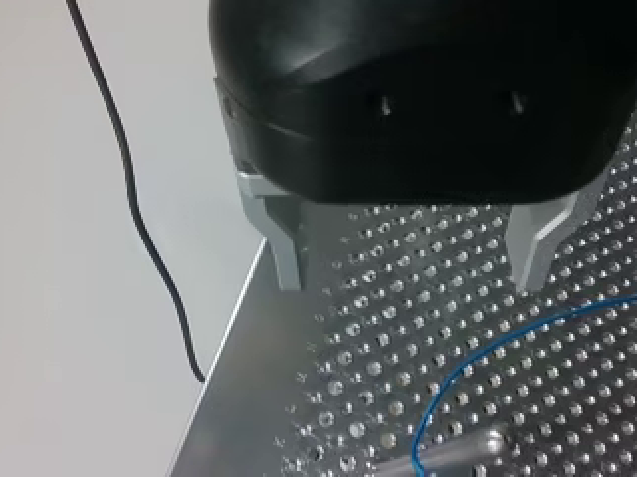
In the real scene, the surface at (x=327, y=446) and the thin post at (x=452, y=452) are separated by 5 inches, point to point.
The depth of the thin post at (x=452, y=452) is 9 inches.
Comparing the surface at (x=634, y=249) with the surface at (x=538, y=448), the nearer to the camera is the surface at (x=538, y=448).
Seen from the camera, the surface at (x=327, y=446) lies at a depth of 14 inches.
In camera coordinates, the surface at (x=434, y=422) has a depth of 15 inches.
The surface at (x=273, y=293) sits 15 inches from the camera.
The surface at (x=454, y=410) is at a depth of 15 inches.
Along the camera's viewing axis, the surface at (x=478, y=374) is 15 inches out.
